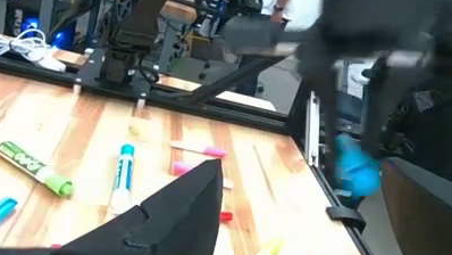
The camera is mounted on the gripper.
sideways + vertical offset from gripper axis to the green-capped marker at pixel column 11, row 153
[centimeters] 31 left, 13 down
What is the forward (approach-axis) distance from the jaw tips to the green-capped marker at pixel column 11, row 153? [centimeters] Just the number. 27
